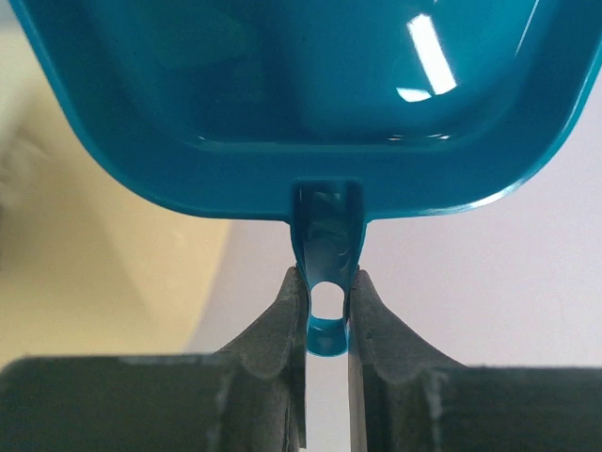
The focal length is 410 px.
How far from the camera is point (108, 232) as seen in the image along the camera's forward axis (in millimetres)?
404

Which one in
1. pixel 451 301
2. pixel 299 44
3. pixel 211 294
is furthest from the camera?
pixel 211 294

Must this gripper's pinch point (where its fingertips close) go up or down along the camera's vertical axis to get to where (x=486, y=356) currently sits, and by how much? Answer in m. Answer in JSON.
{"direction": "down", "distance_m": 0.091}

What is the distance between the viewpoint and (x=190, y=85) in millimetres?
113

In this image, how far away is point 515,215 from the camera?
1.057 ft

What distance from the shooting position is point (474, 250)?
13.09 inches

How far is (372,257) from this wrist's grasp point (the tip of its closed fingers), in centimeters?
21.6

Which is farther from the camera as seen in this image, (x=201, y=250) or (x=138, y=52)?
(x=201, y=250)

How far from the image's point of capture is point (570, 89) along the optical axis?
88 mm

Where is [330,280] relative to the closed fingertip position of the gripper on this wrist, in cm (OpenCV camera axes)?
(-0.2, 0.0, -2.1)

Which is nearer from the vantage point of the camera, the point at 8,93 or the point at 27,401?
the point at 27,401

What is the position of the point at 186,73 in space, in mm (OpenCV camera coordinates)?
(-30, -41, 111)

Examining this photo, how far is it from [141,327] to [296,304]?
0.282m

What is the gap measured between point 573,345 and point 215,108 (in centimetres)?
33.8

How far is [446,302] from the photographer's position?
0.336 m

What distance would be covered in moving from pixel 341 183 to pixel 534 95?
5.5 cm

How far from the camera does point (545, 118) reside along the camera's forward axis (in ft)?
0.313

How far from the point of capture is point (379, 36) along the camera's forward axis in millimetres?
103

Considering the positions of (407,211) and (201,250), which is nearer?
(407,211)

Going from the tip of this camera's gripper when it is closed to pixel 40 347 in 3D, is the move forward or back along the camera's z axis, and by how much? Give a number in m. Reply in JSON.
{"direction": "forward", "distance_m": 0.128}

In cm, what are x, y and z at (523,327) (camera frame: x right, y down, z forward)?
(18.4, 8.4, 31.9)

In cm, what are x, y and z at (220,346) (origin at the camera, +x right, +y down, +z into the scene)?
(-7.7, 11.7, 40.1)

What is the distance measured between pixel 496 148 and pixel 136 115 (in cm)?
9.7

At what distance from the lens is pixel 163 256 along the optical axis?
0.378 metres

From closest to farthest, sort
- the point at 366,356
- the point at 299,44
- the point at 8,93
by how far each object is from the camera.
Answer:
the point at 366,356 → the point at 299,44 → the point at 8,93

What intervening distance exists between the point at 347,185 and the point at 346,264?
26 mm

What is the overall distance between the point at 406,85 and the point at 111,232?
1.196 ft
